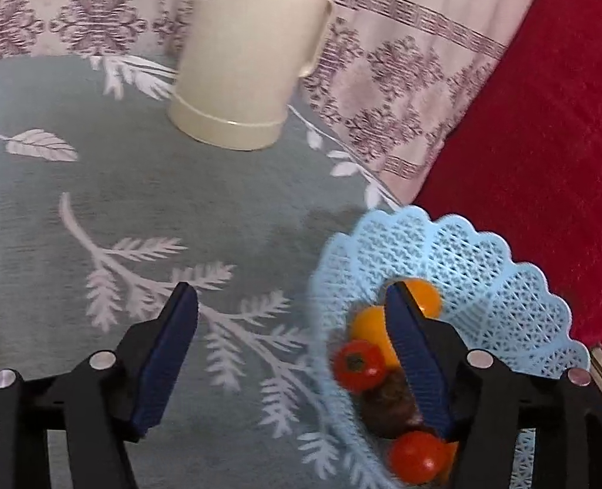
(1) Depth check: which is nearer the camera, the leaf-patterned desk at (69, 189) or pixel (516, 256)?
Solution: The leaf-patterned desk at (69, 189).
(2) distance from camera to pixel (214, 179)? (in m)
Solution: Roughly 0.289 m.
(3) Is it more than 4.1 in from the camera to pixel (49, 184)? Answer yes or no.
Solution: Yes.
